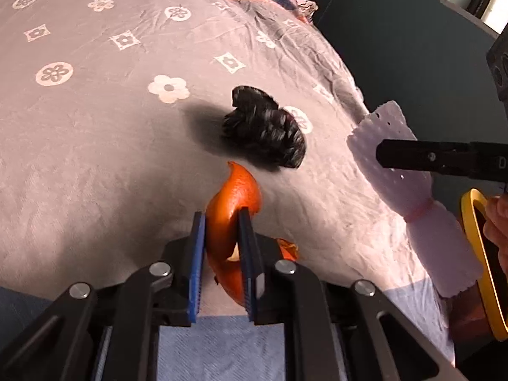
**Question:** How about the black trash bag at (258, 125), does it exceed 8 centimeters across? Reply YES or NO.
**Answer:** NO

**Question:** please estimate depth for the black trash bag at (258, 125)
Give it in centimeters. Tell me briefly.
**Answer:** Approximately 22.2 centimeters.

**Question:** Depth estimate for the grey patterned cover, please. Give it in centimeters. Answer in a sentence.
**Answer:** The grey patterned cover sits about 21.7 centimeters away.

